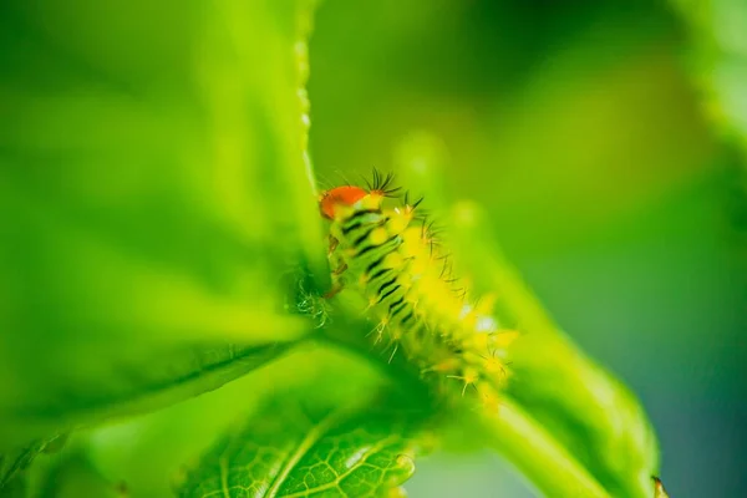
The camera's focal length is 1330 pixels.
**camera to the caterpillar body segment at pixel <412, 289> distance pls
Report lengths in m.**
0.119

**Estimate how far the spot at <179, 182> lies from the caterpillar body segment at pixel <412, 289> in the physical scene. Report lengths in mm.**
27

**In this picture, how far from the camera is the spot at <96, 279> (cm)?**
9.8

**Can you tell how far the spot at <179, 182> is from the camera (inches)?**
4.0

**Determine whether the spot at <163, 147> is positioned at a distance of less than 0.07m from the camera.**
no

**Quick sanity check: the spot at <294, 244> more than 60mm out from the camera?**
yes

